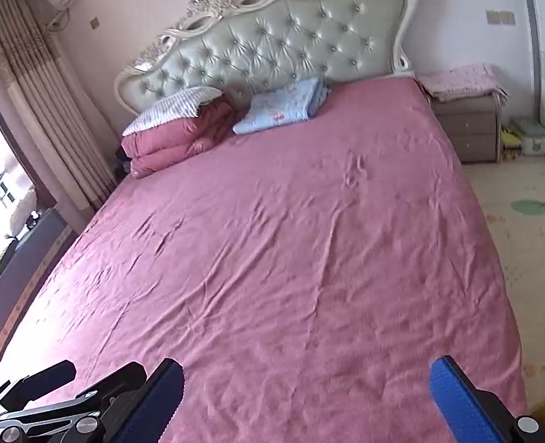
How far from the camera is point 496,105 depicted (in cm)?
131.0

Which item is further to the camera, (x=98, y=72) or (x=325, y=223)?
(x=98, y=72)

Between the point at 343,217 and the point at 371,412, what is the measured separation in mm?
496

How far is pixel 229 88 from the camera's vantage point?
1.925 metres

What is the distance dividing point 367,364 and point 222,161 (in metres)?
1.201

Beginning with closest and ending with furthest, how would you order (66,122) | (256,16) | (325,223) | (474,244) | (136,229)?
1. (474,244)
2. (325,223)
3. (136,229)
4. (256,16)
5. (66,122)

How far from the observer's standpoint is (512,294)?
897 mm

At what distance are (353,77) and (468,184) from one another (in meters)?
1.235

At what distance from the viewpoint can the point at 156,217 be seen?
4.153 feet

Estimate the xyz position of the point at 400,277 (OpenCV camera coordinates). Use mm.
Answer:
(254, 107, 571)

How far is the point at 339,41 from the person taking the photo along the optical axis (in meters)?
1.579

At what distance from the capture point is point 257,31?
1.664 metres

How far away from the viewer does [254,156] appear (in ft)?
4.448

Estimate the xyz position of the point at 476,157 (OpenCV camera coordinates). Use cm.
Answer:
(118.5, -43.1, 153.5)

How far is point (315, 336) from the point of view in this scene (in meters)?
0.543

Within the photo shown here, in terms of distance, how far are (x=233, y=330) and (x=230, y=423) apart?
208 millimetres

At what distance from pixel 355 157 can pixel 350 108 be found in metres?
0.525

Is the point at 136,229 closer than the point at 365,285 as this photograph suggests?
No

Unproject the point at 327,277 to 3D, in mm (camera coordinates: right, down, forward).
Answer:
(117, 118, 645)

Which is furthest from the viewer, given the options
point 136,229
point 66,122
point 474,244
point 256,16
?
point 66,122

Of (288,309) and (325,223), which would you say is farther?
(325,223)

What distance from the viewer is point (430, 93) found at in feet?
4.684

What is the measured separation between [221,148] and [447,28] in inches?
60.59
